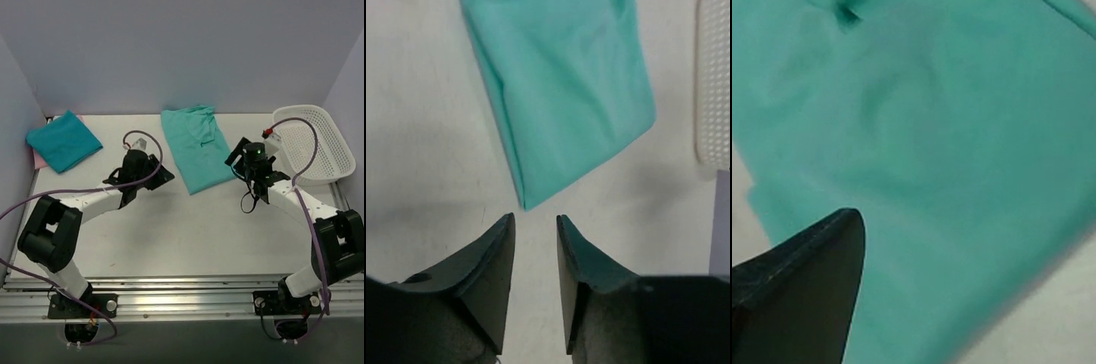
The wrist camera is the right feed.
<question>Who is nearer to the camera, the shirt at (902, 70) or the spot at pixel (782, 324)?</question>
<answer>The spot at pixel (782, 324)</answer>
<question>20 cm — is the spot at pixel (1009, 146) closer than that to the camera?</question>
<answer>Nope</answer>
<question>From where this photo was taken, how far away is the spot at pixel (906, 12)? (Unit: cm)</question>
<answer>31.3 cm</answer>
